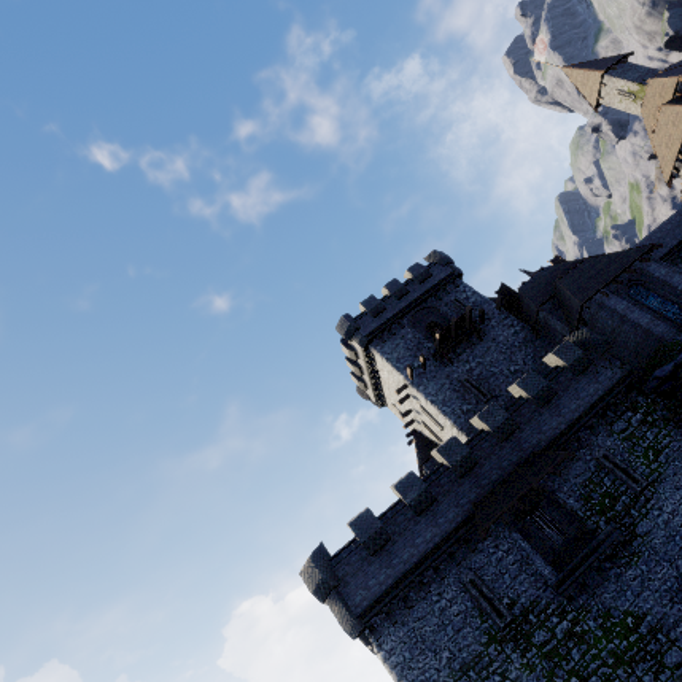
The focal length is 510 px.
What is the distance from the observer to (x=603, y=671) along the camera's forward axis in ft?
73.5

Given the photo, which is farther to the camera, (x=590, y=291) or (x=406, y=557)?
(x=590, y=291)

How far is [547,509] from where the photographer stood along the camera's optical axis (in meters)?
26.6

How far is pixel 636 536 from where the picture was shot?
24.9 metres

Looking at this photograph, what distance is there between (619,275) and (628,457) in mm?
12177

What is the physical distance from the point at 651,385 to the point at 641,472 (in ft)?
16.2

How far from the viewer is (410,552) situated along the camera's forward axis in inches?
1020

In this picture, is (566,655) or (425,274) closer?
(566,655)

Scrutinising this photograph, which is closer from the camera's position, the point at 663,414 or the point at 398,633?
the point at 398,633

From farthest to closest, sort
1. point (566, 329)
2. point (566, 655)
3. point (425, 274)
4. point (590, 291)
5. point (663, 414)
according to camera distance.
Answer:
point (425, 274), point (566, 329), point (590, 291), point (663, 414), point (566, 655)

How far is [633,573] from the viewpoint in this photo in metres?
24.1

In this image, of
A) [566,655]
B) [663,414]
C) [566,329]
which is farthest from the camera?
[566,329]

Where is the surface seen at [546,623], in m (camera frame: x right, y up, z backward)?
(8.94, -12.16, -23.66)

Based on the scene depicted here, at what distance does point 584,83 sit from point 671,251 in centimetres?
1857

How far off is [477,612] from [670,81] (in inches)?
1648

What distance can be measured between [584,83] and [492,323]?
95.4ft

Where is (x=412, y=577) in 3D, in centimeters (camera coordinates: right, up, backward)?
(341, -1106, -2534)

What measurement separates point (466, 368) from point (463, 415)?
3854 mm

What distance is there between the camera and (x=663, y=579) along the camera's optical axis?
2377 cm

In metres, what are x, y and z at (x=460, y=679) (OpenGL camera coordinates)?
(5.07, -14.21, -23.12)

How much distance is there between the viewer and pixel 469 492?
1063 inches

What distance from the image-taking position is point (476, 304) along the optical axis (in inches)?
1618

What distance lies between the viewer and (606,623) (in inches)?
916
